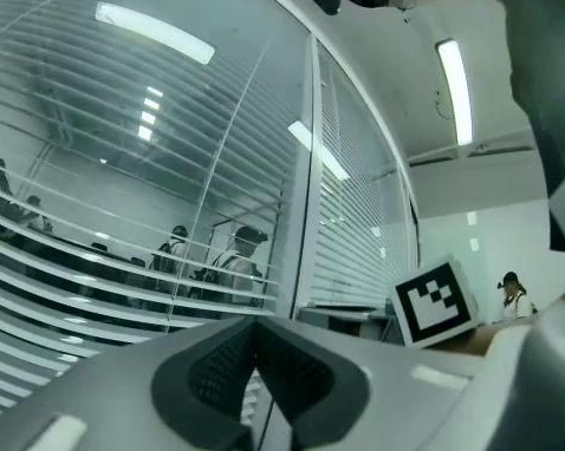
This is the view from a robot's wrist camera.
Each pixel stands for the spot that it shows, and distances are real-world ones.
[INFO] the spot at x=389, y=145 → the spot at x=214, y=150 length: 59.8 inches
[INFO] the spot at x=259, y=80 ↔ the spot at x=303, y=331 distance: 16.3 inches
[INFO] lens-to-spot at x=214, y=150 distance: 8.5 inches
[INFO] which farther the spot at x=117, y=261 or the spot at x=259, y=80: the spot at x=259, y=80
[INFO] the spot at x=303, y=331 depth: 3.3 inches
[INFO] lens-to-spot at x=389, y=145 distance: 50.4 inches
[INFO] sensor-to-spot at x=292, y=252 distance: 10.5 inches
